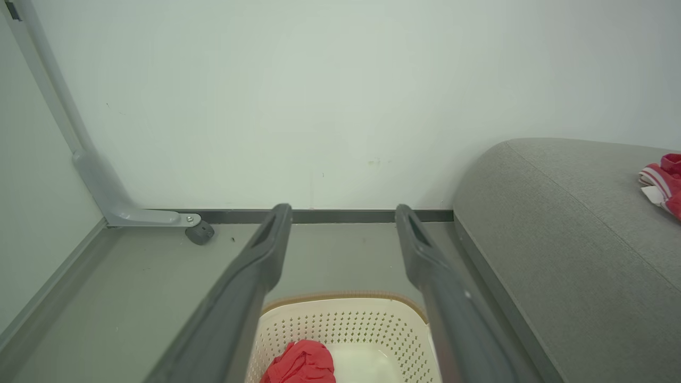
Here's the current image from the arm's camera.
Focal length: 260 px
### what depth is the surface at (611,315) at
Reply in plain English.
The photo places the surface at (611,315) at a depth of 34.9cm.

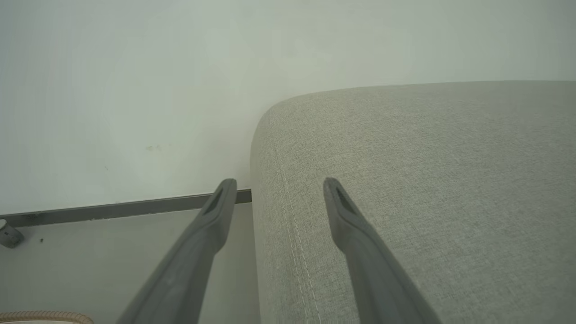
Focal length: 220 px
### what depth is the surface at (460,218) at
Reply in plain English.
The photo places the surface at (460,218) at a depth of 15.4cm.

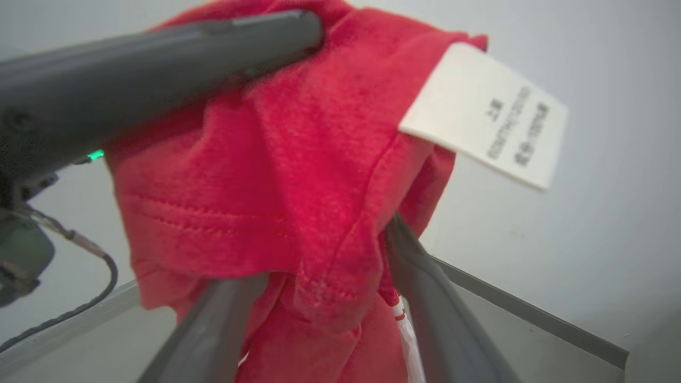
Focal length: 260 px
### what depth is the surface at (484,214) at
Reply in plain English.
The photo places the surface at (484,214) at a depth of 57.1cm.

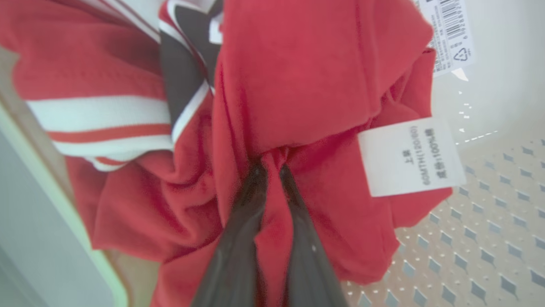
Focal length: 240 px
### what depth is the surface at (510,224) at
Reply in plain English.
The photo places the surface at (510,224) at a depth of 11.6cm.

